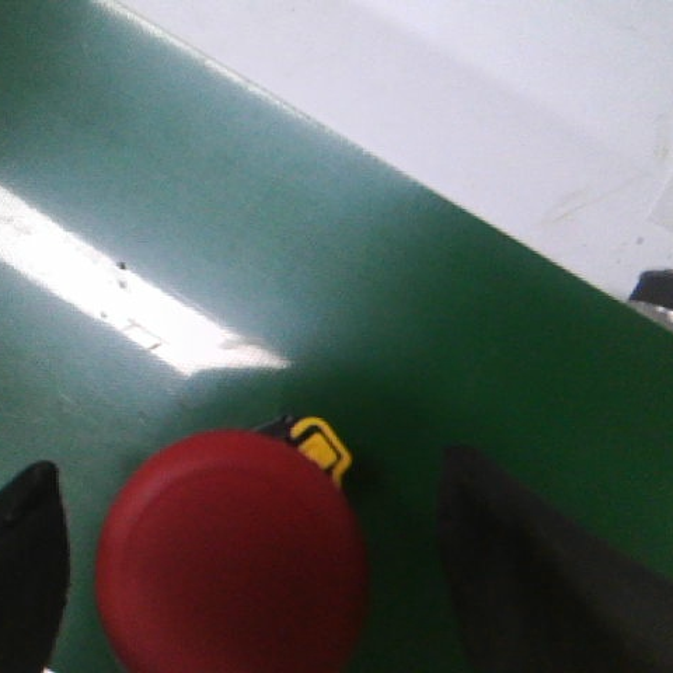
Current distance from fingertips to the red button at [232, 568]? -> ~0.014 m
